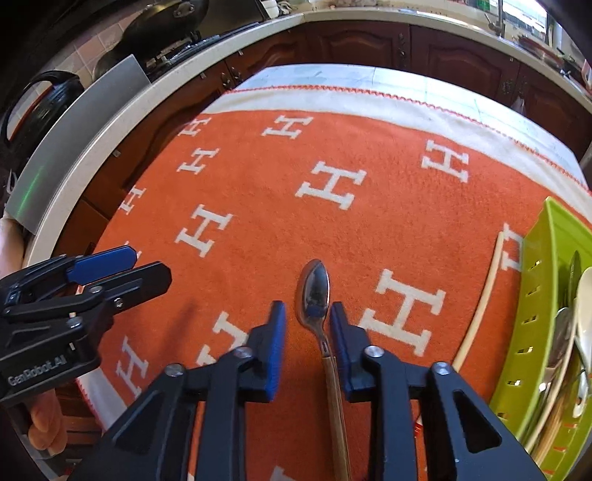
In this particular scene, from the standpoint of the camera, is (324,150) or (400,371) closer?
(400,371)

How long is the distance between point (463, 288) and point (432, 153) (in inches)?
5.12

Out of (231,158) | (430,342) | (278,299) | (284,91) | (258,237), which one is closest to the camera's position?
(430,342)

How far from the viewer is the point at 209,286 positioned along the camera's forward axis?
0.16m

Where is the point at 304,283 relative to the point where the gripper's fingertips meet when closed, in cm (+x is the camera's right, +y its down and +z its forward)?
(-0.2, -1.8, 1.7)

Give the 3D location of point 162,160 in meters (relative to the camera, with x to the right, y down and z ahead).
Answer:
(-0.213, -0.139, 0.267)

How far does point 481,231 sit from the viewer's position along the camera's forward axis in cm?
13.7

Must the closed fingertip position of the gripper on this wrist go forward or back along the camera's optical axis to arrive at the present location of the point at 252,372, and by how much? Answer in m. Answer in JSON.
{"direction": "back", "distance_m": 0.058}

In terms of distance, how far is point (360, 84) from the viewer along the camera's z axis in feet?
0.85

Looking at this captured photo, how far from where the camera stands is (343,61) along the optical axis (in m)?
0.56

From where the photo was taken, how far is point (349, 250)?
0.501 feet

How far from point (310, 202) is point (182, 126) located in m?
0.38

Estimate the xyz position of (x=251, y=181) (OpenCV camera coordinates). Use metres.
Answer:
(-0.051, -0.069, 0.200)

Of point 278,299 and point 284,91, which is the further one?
point 284,91

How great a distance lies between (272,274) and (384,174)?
12.2 centimetres

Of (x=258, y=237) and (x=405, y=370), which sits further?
(x=258, y=237)

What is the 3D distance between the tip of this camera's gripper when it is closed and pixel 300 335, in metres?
0.02

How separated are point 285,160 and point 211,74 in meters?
0.37

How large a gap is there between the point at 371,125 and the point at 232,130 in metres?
0.17

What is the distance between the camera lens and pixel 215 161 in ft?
0.75

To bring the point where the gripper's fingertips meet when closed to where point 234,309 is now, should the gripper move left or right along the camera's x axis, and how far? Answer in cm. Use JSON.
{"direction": "left", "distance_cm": 5.1}

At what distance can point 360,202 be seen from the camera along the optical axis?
16.7cm

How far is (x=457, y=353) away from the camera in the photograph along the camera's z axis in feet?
0.35

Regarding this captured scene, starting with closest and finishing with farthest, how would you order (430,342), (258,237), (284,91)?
1. (430,342)
2. (258,237)
3. (284,91)

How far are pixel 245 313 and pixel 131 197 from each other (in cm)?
26.3

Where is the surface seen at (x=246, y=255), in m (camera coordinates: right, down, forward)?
(-0.044, 0.001, 0.167)

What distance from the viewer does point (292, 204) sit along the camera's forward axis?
179mm
